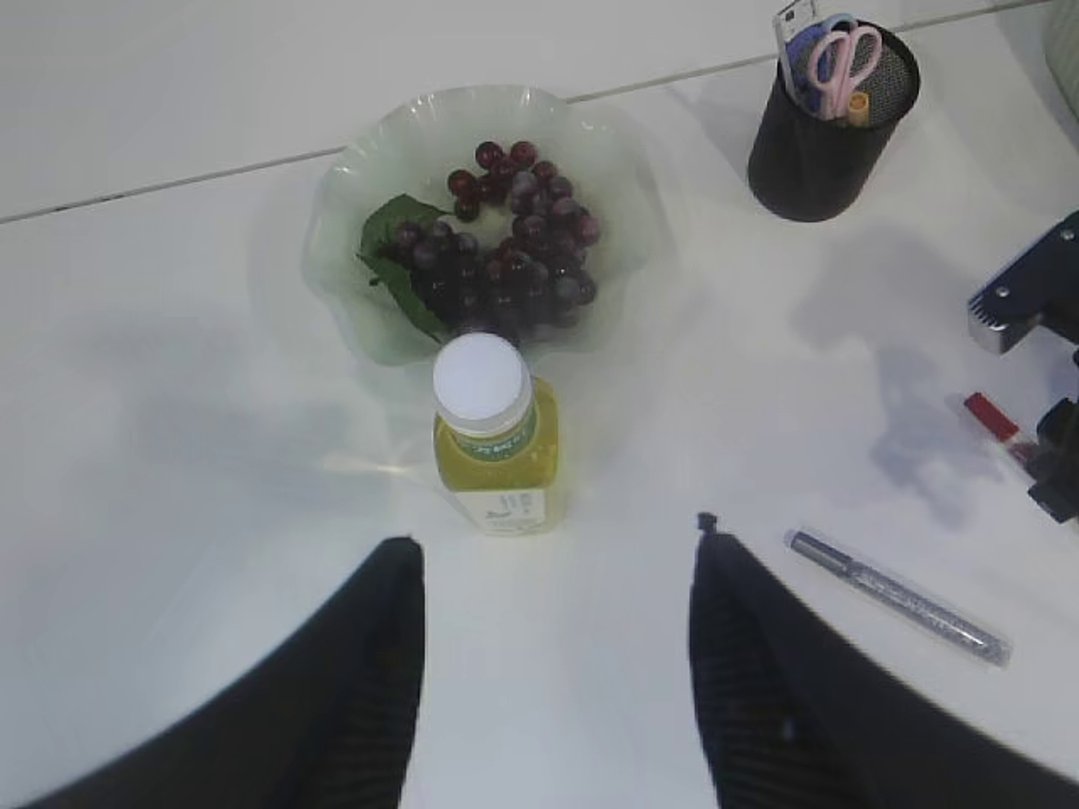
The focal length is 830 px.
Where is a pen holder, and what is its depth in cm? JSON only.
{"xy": [811, 164], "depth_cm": 52.3}
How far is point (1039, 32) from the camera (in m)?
0.630
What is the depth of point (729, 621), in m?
0.098
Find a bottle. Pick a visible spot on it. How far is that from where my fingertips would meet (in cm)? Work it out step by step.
Where the fingertips would meet: at (556, 597), depth ≈ 12.0 cm
Bottle: at (496, 422), depth ≈ 33.2 cm
Forward = object depth - fingertip depth = 33.2 - 12.0 = 21.2 cm
Right of the fingertips ≈ -2.0 cm
Down from the fingertips ≈ -1.4 cm
Total distance = √(forward² + right² + down²) = √(21.2² + (-2.0)² + (-1.4)²) = 21.3 cm
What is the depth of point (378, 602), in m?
0.096
